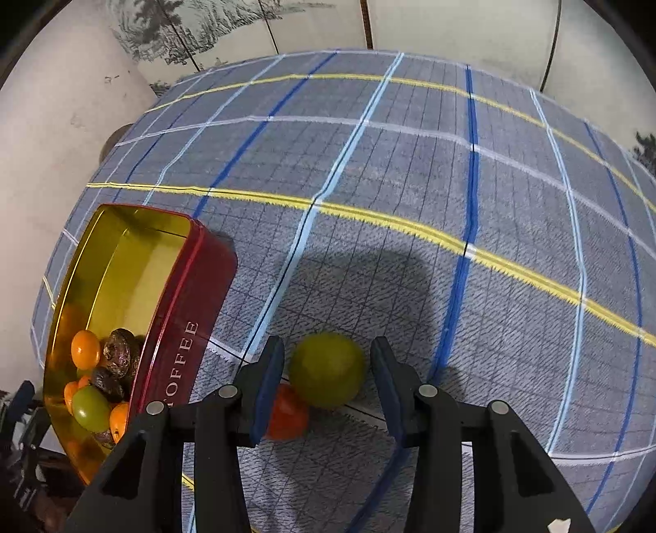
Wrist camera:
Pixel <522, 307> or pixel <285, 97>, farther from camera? It's pixel <285, 97>.
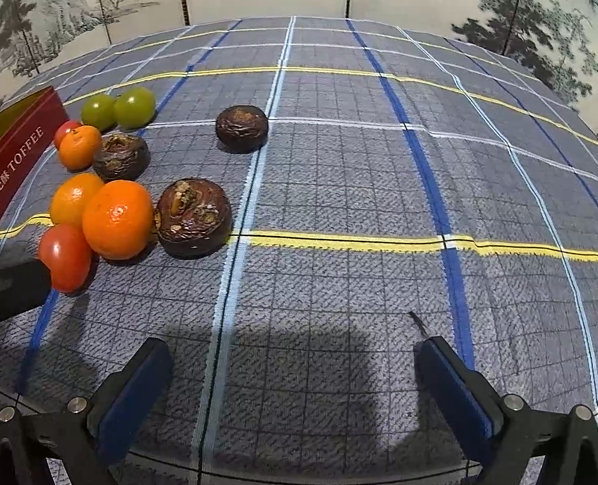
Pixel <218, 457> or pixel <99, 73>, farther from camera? It's pixel <99, 73>.
